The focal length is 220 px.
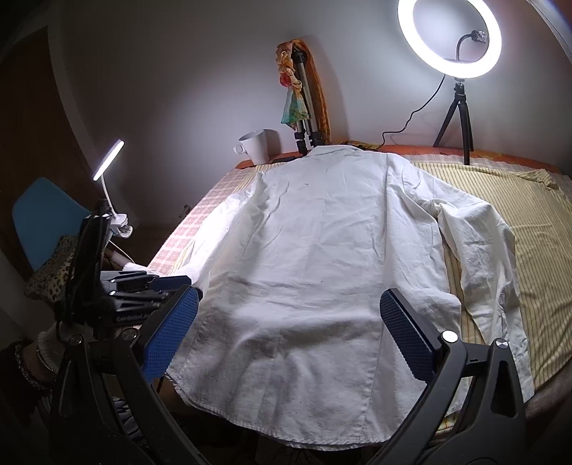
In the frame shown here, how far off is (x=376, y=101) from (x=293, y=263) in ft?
1.565

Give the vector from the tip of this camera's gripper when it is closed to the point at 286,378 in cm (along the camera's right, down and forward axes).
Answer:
(-0.2, 13.1, 6.9)

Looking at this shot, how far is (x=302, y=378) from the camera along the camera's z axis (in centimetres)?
19.4

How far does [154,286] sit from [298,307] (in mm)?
187

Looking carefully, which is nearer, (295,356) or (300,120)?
(295,356)

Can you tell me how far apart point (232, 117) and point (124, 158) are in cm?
87.3

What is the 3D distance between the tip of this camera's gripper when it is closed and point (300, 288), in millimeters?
164

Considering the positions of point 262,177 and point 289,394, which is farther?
point 262,177

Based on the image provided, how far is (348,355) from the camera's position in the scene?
7.93 inches

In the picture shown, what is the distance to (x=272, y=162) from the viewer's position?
0.647 meters

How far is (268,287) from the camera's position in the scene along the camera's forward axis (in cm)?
30.1

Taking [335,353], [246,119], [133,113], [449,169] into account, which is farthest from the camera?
[133,113]

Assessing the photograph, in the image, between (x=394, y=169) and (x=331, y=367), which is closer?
(x=331, y=367)

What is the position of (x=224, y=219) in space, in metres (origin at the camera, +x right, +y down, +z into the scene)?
(-0.131, -0.013, 0.451)

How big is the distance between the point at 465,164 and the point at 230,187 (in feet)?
2.108

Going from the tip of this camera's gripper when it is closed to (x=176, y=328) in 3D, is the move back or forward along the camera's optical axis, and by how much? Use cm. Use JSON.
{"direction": "back", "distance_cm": 4.6}

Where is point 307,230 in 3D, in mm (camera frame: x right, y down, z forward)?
(35, 9, 369)

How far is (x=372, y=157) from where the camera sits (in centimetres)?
48.9

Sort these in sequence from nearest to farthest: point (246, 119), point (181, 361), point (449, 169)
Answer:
point (181, 361), point (449, 169), point (246, 119)

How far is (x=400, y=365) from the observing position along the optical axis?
0.540 feet

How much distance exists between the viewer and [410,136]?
51.4 centimetres

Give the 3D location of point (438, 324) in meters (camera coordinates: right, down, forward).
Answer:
(0.167, 0.110, 0.181)

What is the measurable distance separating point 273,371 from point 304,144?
0.558 metres

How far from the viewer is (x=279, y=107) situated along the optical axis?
1.947 feet

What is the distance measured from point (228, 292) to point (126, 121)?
1094mm

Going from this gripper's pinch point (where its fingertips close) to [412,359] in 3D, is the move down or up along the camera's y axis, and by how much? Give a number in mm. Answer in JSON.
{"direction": "down", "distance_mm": 19}

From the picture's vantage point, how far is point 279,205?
0.447m
